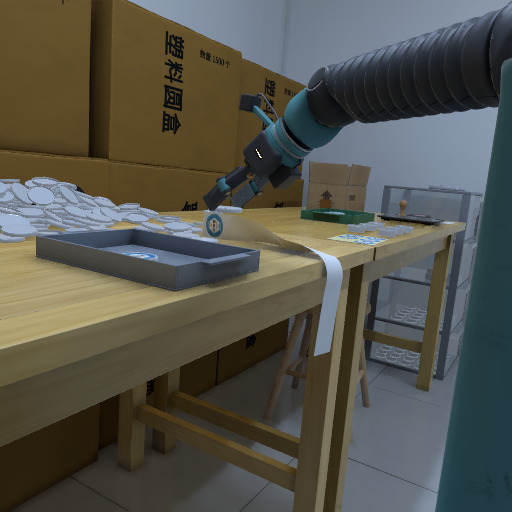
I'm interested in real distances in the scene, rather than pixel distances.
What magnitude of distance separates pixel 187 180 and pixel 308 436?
3.057 feet

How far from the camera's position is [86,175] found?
48.85 inches

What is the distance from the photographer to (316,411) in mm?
1058

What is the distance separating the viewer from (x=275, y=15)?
112.67 inches

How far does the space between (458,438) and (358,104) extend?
1.368 ft

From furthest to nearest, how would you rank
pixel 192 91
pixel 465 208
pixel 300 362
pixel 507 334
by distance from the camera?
1. pixel 465 208
2. pixel 300 362
3. pixel 192 91
4. pixel 507 334

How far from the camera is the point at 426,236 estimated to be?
144.5cm

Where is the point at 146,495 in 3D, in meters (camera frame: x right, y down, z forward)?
(-0.299, 0.653, 1.317)

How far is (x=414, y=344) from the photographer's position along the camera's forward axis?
214.7 cm

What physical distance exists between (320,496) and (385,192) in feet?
5.084

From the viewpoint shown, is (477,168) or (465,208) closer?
(465,208)

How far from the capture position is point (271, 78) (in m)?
2.034

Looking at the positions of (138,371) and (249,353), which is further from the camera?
(249,353)

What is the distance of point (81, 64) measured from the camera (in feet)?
4.157

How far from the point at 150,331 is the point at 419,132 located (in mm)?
2470

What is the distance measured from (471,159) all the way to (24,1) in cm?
215.0

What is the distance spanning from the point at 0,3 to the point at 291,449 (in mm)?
1270

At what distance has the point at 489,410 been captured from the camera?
199 millimetres

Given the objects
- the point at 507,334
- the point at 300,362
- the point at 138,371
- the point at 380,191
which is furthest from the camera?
the point at 380,191

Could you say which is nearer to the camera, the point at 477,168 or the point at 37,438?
the point at 37,438

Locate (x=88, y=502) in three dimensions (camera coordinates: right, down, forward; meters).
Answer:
(-0.442, 0.650, 1.273)

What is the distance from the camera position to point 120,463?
56.08 inches

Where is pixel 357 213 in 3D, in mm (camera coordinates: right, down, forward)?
(370, -155, 1757)
